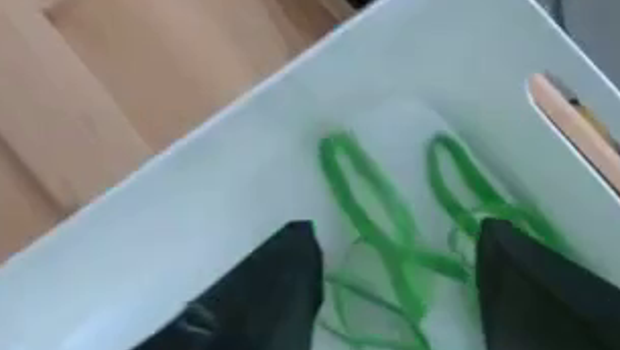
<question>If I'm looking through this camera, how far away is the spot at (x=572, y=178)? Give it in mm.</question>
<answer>Approximately 210 mm.</answer>
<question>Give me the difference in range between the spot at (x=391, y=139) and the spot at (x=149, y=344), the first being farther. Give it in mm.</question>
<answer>Roughly 177 mm farther from the camera.</answer>
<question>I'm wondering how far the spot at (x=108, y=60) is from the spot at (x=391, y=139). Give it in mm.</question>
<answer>approx 109 mm</answer>
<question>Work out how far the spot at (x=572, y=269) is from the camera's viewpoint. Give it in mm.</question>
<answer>It's about 85 mm away.</answer>
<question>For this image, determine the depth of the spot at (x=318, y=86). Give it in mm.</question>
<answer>187 mm, roughly.</answer>
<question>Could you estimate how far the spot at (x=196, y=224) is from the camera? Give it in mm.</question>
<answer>223 mm.</answer>
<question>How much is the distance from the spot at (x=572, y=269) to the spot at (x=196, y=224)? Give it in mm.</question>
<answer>The distance is about 155 mm.</answer>
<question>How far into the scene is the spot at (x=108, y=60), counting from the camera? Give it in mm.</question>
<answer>About 249 mm from the camera.</answer>
